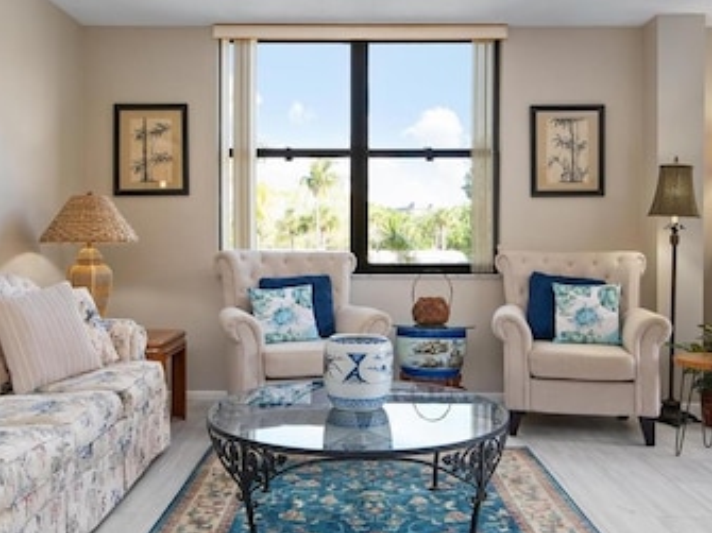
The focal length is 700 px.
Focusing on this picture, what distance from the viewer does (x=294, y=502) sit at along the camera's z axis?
2.87 meters

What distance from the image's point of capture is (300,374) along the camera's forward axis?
376 centimetres

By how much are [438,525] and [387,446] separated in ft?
2.24

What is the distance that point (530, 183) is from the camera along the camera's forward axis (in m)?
4.69

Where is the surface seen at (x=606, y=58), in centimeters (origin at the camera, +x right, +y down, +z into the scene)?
(170, -141, 466)

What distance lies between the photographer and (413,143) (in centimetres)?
481

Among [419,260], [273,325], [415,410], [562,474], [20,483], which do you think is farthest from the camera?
[419,260]

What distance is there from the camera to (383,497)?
291 centimetres

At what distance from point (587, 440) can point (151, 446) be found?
224cm

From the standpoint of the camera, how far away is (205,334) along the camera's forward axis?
476cm

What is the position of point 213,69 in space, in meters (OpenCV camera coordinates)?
(-0.96, -1.34, 4.70)

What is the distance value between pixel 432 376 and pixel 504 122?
180 cm

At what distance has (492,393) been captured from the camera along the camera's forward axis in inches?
185

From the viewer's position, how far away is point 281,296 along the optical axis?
409 cm

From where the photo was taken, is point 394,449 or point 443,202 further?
point 443,202

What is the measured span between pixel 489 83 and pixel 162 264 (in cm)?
252

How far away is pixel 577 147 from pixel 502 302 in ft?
3.81

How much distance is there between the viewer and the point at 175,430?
396 centimetres

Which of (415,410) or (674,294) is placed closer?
(415,410)

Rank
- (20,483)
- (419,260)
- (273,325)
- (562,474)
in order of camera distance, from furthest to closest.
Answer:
(419,260)
(273,325)
(562,474)
(20,483)

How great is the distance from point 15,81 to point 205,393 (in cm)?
224

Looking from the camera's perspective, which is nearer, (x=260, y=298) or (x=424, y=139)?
(x=260, y=298)

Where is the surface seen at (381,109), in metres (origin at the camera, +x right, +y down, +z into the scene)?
(0.18, -1.09, 4.80)
